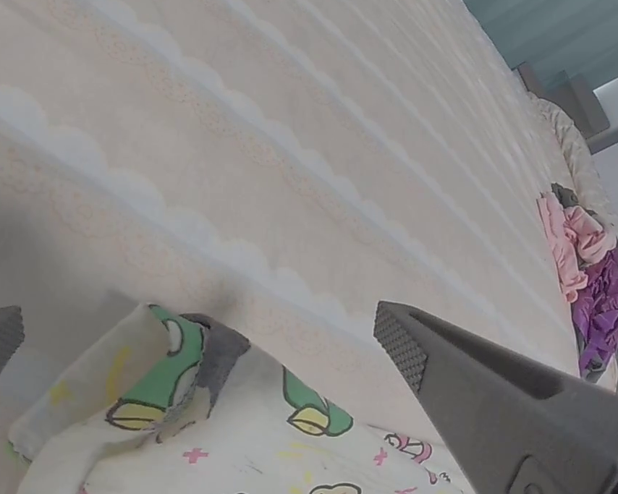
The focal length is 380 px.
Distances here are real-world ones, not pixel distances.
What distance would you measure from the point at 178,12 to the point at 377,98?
0.627 feet

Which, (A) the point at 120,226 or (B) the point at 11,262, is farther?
(A) the point at 120,226

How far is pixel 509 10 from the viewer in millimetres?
1350

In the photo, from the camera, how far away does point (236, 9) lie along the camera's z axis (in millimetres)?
206

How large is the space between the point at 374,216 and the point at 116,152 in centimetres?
17.2

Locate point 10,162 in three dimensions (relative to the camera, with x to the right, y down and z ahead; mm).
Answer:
(-100, -23, 99)

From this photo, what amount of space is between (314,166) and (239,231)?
73 millimetres

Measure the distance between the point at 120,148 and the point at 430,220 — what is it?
256 millimetres

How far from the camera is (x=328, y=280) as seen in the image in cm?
20.8

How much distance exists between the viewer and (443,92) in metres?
0.46

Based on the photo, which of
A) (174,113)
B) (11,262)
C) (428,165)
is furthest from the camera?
(428,165)

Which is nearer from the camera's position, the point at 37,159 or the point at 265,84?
the point at 37,159

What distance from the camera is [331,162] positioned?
0.769ft

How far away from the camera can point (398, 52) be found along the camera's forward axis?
1.276 feet

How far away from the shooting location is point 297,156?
0.696ft

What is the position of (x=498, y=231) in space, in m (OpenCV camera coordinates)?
(0.229, -0.009, 0.458)

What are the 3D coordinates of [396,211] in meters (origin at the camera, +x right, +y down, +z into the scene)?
(0.064, -0.024, 0.280)

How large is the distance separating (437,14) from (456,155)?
39.3cm

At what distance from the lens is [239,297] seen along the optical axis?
163 mm

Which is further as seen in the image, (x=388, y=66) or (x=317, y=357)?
(x=388, y=66)

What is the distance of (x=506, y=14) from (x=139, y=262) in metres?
1.81

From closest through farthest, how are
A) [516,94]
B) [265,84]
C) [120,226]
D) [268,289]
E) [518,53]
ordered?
[120,226], [268,289], [265,84], [516,94], [518,53]

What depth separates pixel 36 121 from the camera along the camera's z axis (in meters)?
0.11
